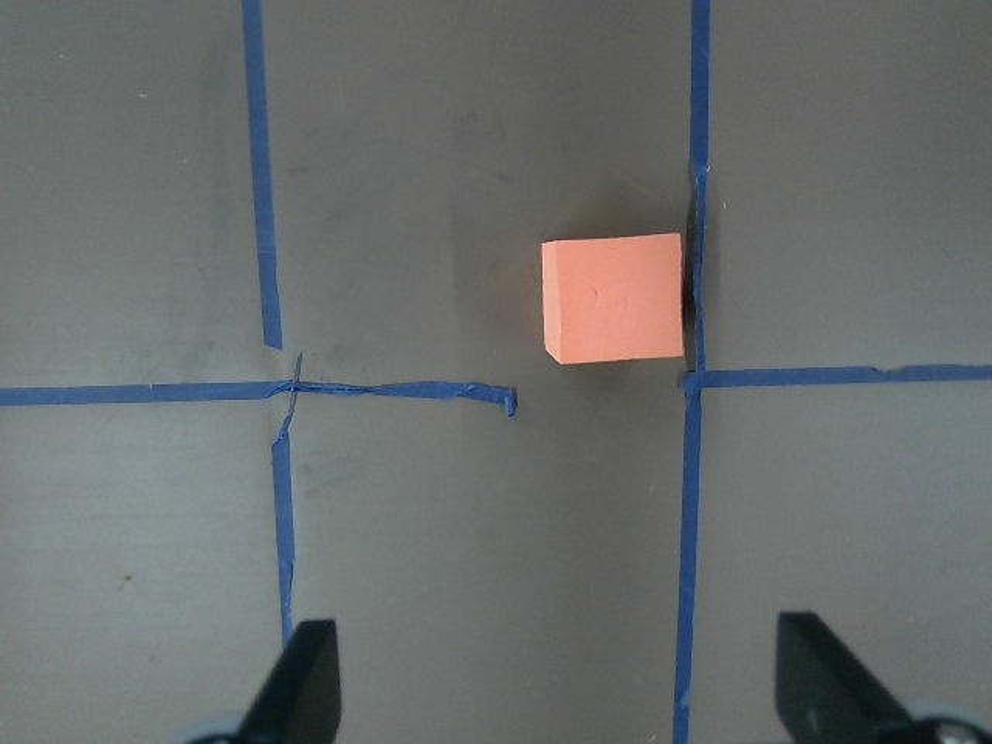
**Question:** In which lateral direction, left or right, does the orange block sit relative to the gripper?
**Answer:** Right.

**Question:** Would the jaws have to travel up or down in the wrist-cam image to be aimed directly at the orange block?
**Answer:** Up.

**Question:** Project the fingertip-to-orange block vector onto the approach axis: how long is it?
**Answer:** 19.1 centimeters.

